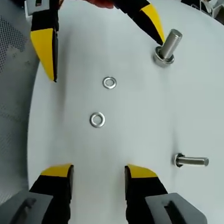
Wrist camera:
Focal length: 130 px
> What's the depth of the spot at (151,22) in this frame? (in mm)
108 mm.
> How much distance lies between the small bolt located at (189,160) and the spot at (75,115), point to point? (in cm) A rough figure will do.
15 cm.
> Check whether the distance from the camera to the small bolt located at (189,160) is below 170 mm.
Yes.
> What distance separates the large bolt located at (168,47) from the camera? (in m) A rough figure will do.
0.15 m.
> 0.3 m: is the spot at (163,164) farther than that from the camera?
No.
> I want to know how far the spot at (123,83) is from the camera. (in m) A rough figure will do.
0.17 m.
